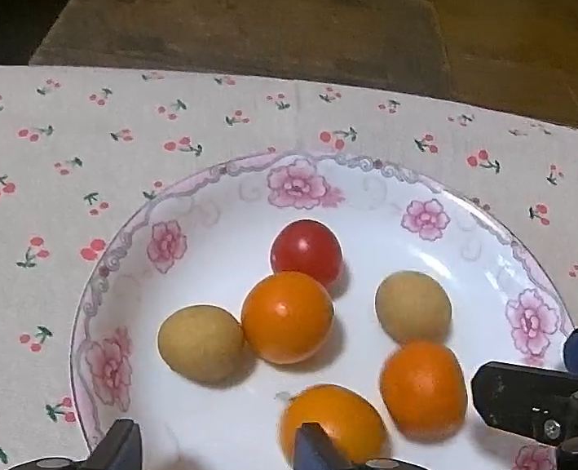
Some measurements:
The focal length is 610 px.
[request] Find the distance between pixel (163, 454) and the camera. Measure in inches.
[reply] roughly 7.4 inches
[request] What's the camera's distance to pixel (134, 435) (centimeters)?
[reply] roughly 13.2 centimeters
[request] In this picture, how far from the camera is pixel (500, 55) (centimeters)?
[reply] roughly 92.0 centimeters
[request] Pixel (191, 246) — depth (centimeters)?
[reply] roughly 24.1 centimeters
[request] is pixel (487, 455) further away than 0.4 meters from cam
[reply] no
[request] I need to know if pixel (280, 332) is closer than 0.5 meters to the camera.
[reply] yes
